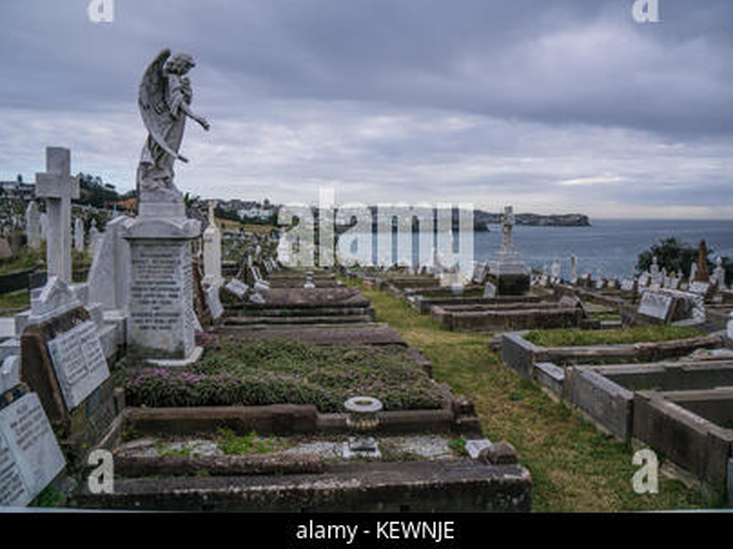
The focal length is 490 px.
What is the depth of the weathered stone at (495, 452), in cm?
402.3
